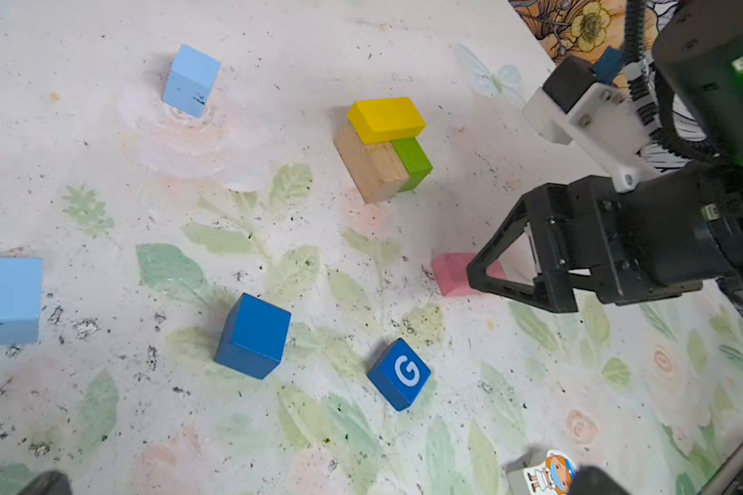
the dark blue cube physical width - 34 millimetres
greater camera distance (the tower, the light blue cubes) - The tower
